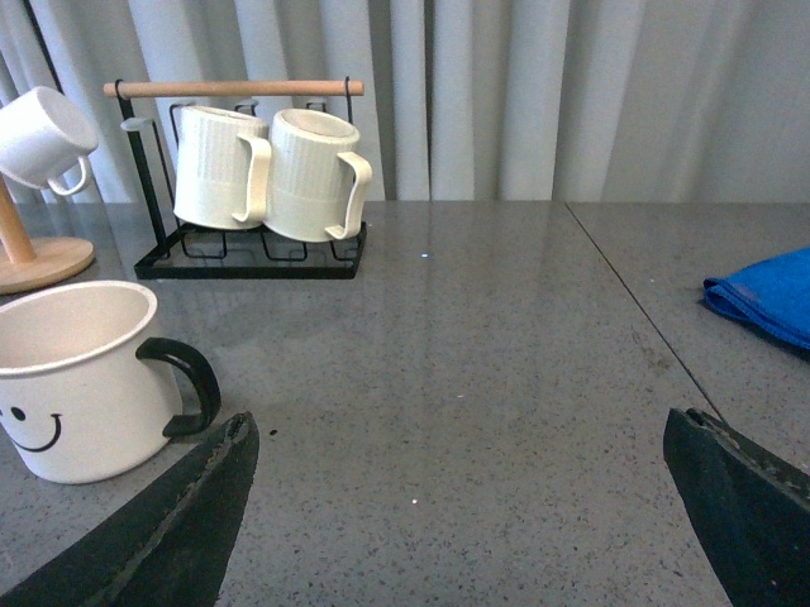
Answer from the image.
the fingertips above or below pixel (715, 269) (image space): below
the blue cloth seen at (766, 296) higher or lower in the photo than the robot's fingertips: higher
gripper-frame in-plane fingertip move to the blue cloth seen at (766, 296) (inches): right 11; down 5
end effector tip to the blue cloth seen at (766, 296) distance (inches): 16
